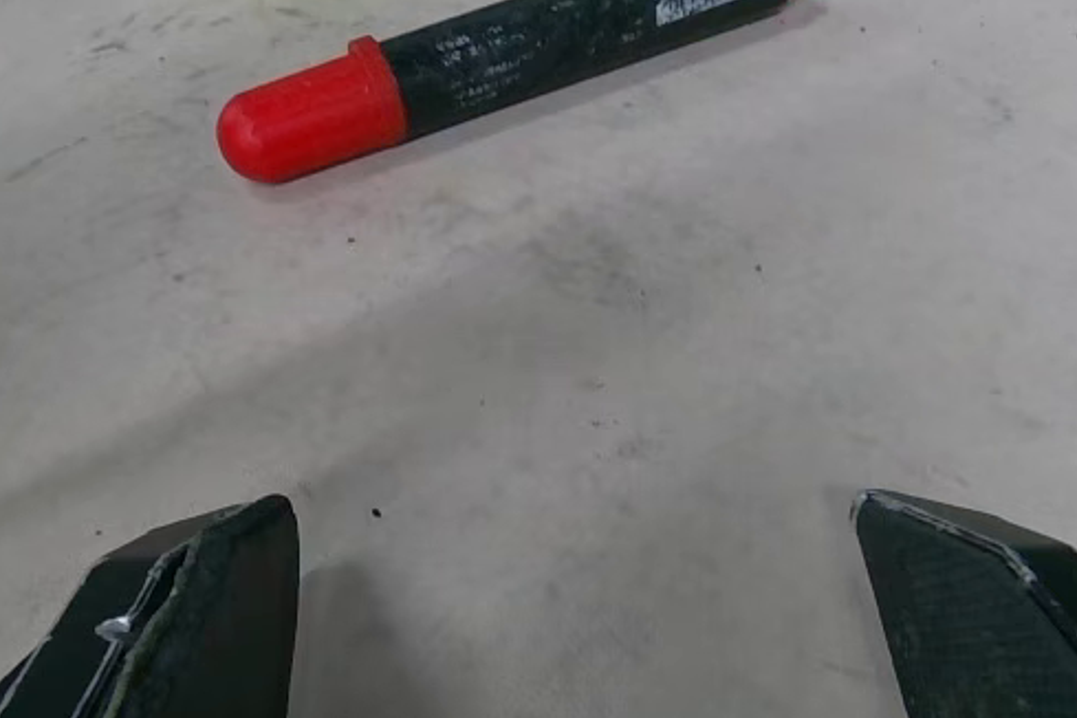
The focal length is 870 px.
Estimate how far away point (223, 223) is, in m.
0.158
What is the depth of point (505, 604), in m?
0.102
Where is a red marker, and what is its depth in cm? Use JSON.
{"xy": [509, 47], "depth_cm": 16.6}
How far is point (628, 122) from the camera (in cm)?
16.5
